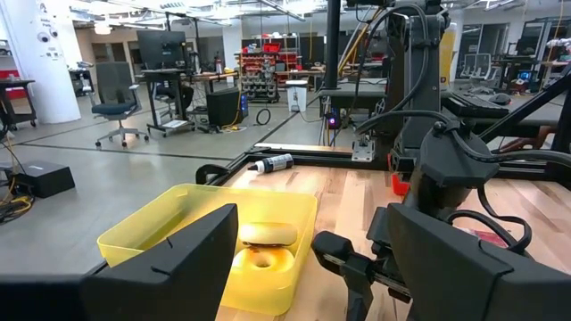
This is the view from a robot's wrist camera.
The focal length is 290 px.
Prompt: Give me the range from the camera to the spot at column 530, row 200. Use m. Digits only.
Response: 0.552

Prompt: Estimate the distance from the camera to the spot at column 208, row 182. Use m. Digits only.
Response: 0.651

Prompt: How far does the spot at column 530, row 200 sit from the spot at column 208, row 182, in m? Digits only.
Response: 0.656

Prompt: Compute the depth of the spot at column 248, row 110 in camera coordinates. Use m. Digits only.
Response: 5.600

